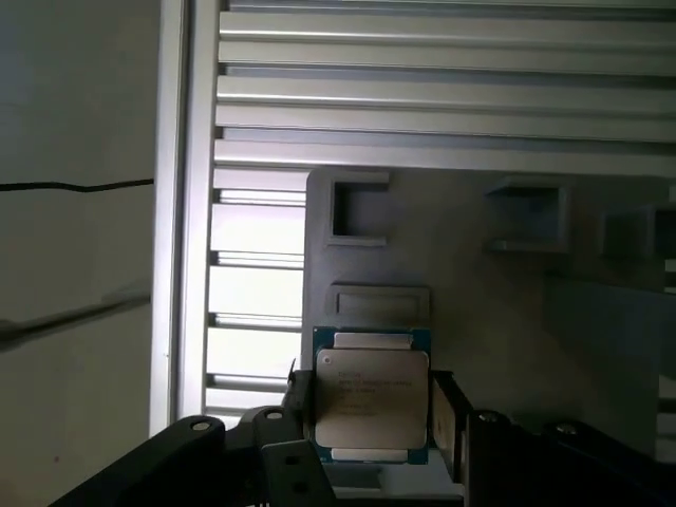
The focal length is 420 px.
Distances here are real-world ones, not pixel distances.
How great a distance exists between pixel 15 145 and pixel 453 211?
1323 millimetres

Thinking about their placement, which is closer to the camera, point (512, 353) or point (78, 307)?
point (512, 353)

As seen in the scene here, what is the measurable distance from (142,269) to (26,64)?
2.100 ft

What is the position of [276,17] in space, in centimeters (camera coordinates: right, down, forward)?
(-3.9, -15.1, 25.9)

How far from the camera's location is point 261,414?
11.7 centimetres

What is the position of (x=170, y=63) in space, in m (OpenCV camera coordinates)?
(-0.106, -0.123, 0.260)

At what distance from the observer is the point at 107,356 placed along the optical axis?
1.14 m

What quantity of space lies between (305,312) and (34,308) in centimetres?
120.9

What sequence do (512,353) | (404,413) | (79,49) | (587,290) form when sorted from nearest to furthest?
(404,413) → (587,290) → (512,353) → (79,49)

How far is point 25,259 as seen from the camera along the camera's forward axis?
1134 mm

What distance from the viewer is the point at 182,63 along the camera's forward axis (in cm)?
26.1

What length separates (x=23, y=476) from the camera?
1.18 metres

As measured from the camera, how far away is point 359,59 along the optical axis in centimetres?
25.8

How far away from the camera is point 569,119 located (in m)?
0.25

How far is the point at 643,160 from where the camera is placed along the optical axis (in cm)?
25.1

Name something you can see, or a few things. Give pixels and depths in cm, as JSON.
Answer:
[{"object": "grey tray", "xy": [507, 306], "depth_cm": 25.2}, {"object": "cpu", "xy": [372, 396], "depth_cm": 15.6}]

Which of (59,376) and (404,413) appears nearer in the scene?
(404,413)

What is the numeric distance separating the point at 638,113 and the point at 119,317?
120.3cm
